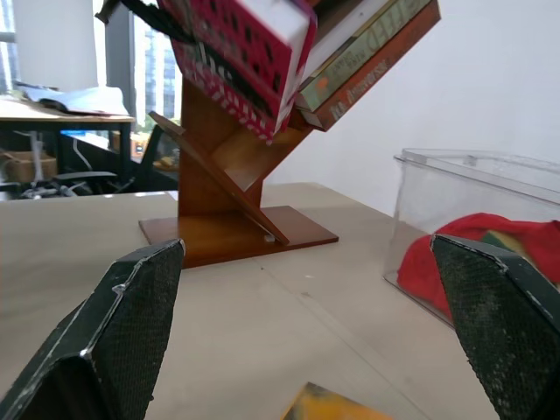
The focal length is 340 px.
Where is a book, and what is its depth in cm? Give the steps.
Position in the image: (368, 39)
Edges: (349, 38), (368, 59)
Size in pixels = √((368 − 349)² + (59 − 38)²) = 28 px
True size ≈ 3.8 cm
Depth = focal length × true size / size in pixels = 340 × 3.8 / 28 = 46.1 cm
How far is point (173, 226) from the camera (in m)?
0.57
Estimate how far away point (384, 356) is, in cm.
33.8
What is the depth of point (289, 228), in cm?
59.2
